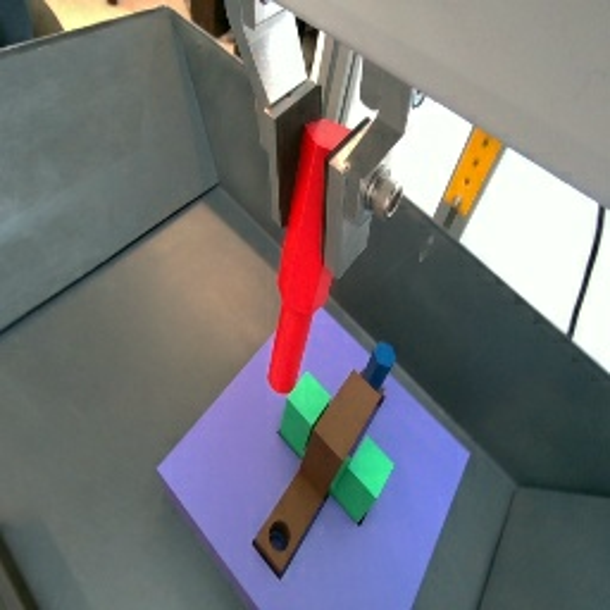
**Question:** hey which is further back, pixel 594,263 or pixel 301,313
Tell me briefly.
**Answer:** pixel 594,263

**Question:** how far away is pixel 256,475 from the camera in this shot
Answer in a sentence.
**Answer:** The camera is 353 millimetres from pixel 256,475.

**Question:** How far does pixel 29,422 lie from the point of view of this shot? Tell me briefly.
**Answer:** About 388 millimetres from the camera.

**Question:** Along the optical axis, what's the offset from pixel 353,480 to pixel 408,260? Answer in a sentence.
**Answer:** Pixel 408,260 is farther by 142 millimetres.

**Question:** How far does the camera sit from pixel 101,322? Tell me briefly.
**Answer:** About 457 millimetres.

**Question:** how far pixel 29,422 from pixel 101,322
Answer in a sentence.
**Answer:** The distance is about 111 millimetres.

